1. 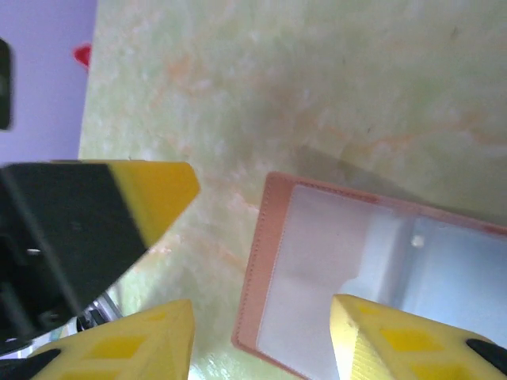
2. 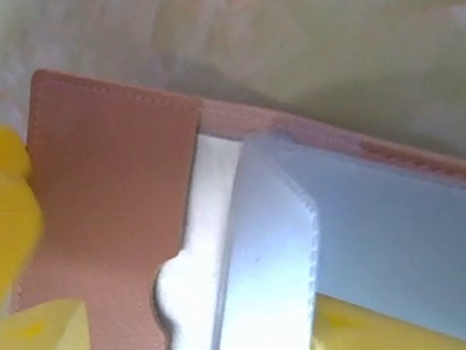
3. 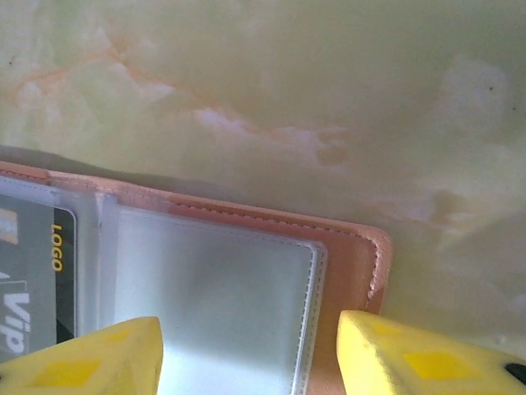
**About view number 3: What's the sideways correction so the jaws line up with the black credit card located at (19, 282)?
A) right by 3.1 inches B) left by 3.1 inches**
B

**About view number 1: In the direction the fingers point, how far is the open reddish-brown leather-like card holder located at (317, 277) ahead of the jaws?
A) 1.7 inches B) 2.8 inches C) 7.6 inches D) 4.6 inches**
B

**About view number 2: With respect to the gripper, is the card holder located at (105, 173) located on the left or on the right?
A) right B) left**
B

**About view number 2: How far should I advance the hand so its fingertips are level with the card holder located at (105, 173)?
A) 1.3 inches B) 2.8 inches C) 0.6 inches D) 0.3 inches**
B

